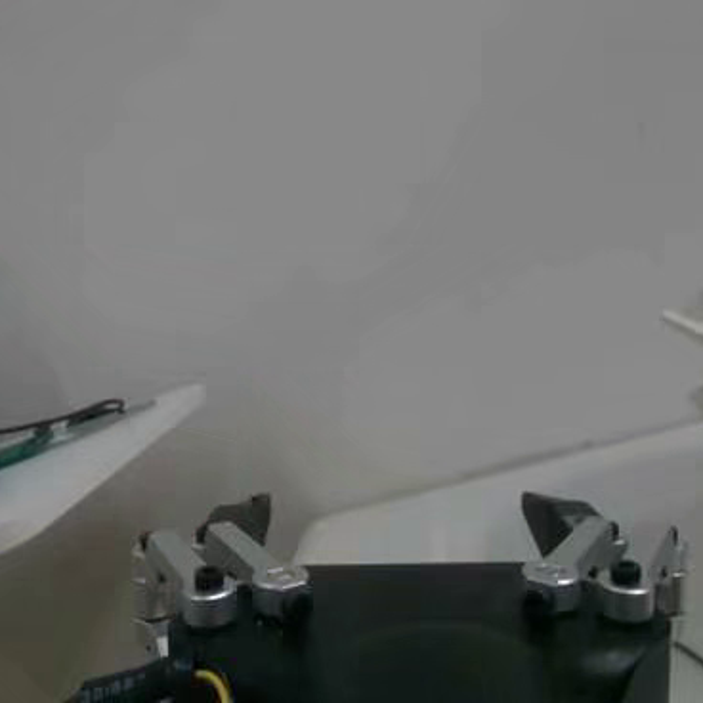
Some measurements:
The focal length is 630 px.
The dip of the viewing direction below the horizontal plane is 9 deg.
